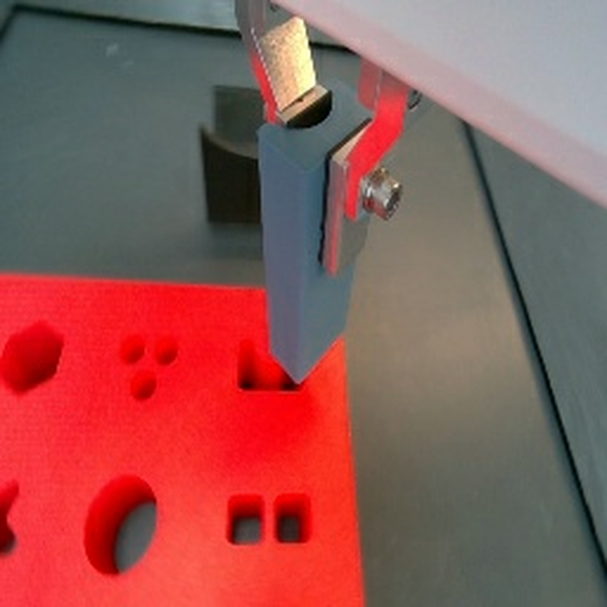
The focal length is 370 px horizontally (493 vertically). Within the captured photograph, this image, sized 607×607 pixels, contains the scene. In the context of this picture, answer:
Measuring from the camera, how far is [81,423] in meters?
0.20

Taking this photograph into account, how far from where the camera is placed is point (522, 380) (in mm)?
304

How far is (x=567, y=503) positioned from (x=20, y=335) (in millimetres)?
378

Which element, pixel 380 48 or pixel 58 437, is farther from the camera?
pixel 58 437

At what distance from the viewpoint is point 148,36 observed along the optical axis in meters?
0.45

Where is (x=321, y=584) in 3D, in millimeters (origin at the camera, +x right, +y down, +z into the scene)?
(12, 105, 185)

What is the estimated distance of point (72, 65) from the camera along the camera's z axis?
0.41 m

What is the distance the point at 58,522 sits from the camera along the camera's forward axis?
0.18 meters

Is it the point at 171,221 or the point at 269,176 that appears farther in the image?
the point at 171,221

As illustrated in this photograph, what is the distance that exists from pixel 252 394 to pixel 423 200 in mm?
252

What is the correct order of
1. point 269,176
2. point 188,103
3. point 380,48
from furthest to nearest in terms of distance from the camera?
point 188,103
point 269,176
point 380,48

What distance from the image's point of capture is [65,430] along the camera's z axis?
7.92 inches

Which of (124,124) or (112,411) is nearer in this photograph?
(112,411)

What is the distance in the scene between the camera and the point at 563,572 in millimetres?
246

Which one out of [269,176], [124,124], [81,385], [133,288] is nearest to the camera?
[269,176]

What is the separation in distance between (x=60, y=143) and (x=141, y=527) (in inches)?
11.48

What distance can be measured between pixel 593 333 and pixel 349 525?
239 mm

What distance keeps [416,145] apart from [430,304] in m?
0.16

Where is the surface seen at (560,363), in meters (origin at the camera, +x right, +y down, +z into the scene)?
(0.215, 0.035, 0.298)

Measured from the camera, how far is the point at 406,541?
244 mm

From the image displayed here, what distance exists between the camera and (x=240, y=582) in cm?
18.1

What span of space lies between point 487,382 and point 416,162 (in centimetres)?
19.5

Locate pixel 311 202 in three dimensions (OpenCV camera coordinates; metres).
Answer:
(0.005, -0.025, 0.119)
